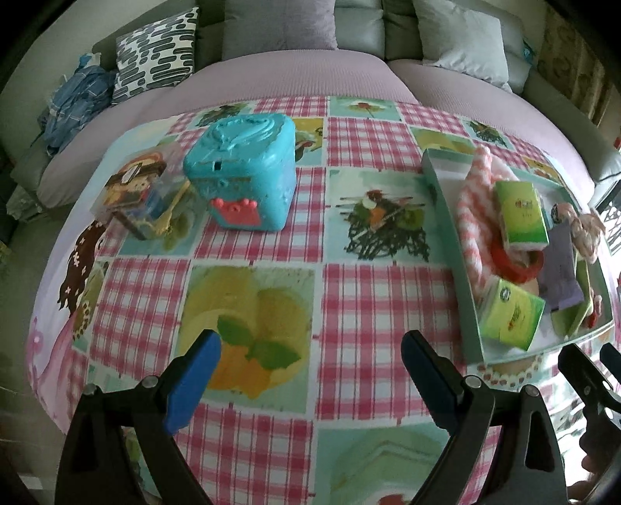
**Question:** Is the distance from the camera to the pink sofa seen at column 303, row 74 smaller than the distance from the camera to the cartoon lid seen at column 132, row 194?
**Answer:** No

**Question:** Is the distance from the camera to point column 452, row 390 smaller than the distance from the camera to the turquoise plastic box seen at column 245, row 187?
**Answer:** Yes

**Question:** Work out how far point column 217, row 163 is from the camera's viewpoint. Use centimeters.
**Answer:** 14.6 cm

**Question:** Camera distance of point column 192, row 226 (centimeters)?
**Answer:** 23.1 cm

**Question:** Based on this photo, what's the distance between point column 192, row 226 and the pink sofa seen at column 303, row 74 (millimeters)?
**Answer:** 474 mm

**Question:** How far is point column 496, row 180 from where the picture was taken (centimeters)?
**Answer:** 17.4 cm

